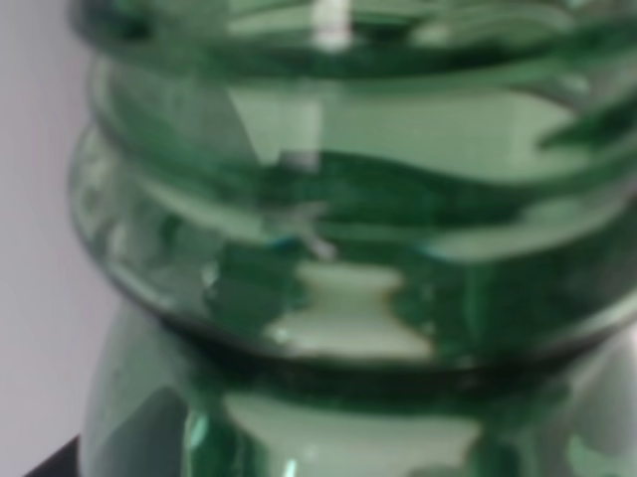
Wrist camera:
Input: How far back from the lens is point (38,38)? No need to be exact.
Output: Approximately 10 inches
